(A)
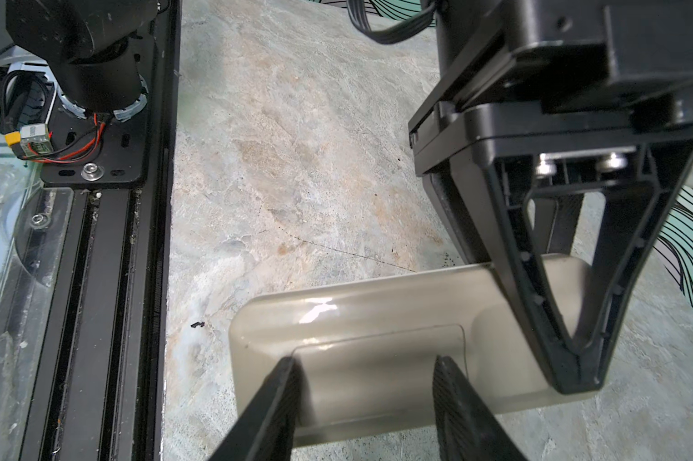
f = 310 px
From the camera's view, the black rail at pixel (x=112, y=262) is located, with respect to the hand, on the left.
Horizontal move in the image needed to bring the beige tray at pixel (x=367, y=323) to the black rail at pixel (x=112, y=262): left.
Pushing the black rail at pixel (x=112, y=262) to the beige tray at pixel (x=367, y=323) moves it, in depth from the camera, closer
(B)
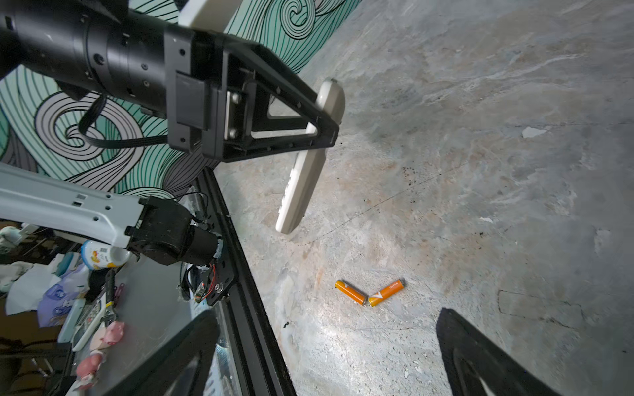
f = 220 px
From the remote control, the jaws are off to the right as seen in the photo.
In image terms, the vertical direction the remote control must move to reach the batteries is down.
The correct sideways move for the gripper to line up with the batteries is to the right.
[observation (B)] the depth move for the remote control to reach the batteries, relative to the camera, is farther
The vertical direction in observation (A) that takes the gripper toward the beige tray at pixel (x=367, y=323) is up.
